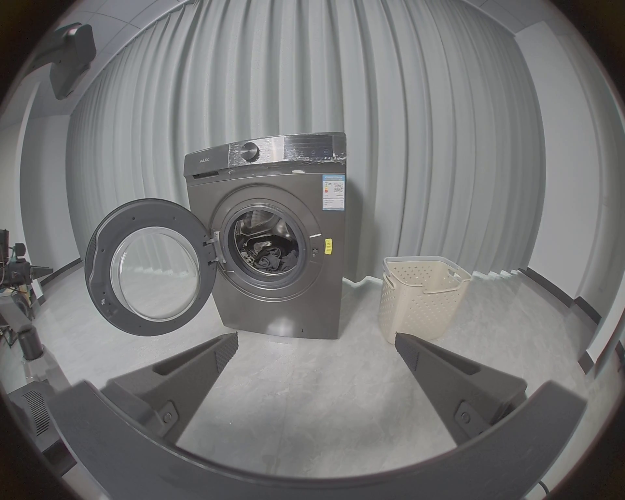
**Question:** Which is closer to where the photo was taken from, the machine seen at 273,234 or the basket seen at 423,297?
**Answer:** basket

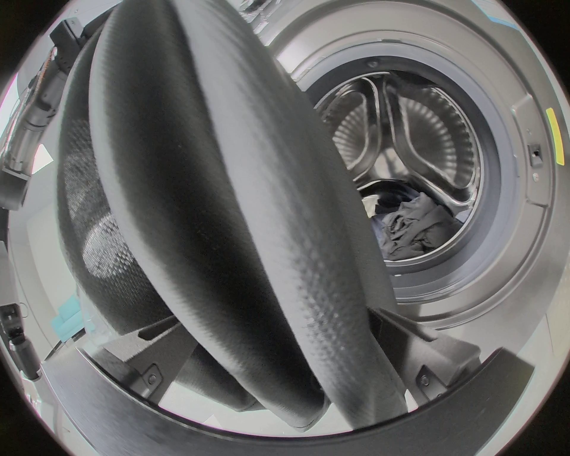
**Question:** Which is closer to where the photo was taken from, the spot at pixel 365,129 or the drum seen at 416,228?
**Answer:** drum seen at 416,228

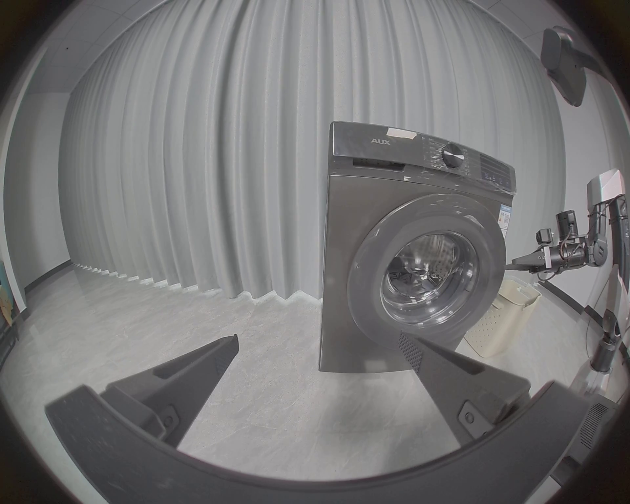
**Question:** Which is closer to where the photo was taken from, the spot at pixel 325,336 or the grey pleated curtain seen at 197,165?
**Answer:** spot at pixel 325,336

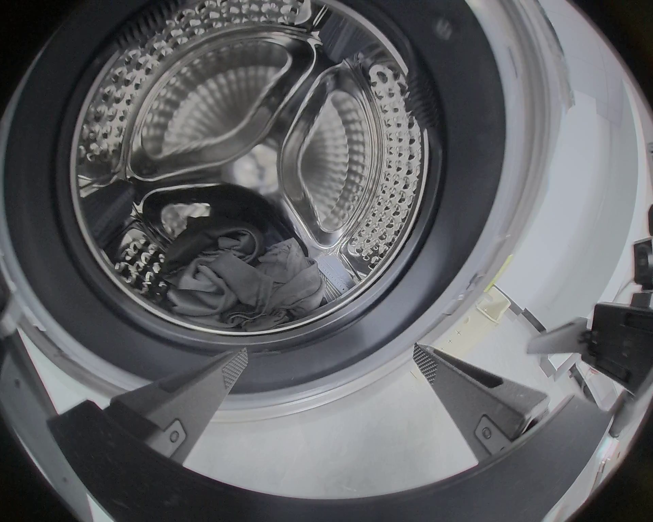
**Question:** Which is closer to where the photo was taken from, the spot at pixel 223,224 or the spot at pixel 268,392?
**Answer:** spot at pixel 268,392

